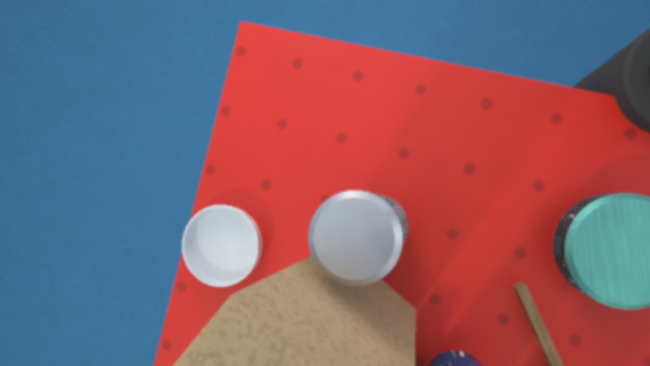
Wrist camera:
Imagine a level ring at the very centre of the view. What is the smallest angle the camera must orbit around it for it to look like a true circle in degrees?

14 deg

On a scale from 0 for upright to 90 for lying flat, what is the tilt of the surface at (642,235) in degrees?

90 deg

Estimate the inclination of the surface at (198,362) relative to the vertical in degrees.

90 deg

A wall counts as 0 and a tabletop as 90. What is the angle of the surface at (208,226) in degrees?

89 deg

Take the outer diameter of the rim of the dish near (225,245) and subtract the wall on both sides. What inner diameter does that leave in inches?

3 in

